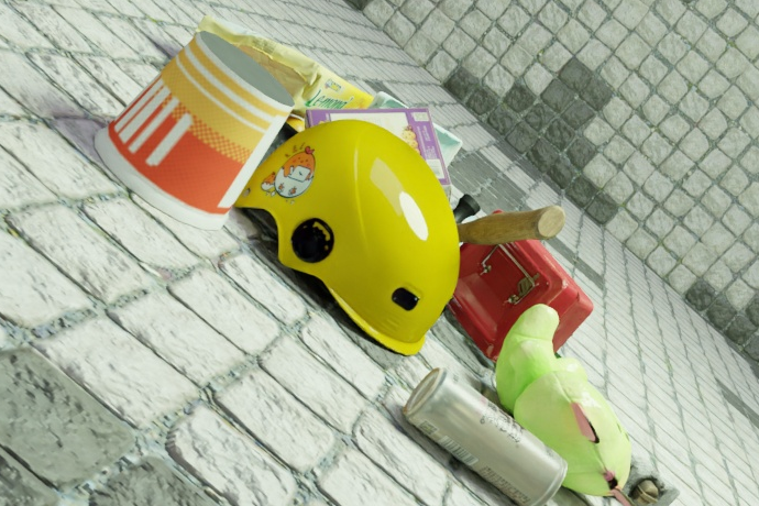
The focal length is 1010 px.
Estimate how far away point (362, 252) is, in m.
0.89
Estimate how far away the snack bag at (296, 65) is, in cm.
124.7
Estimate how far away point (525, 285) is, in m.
1.10
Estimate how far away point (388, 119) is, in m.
1.12
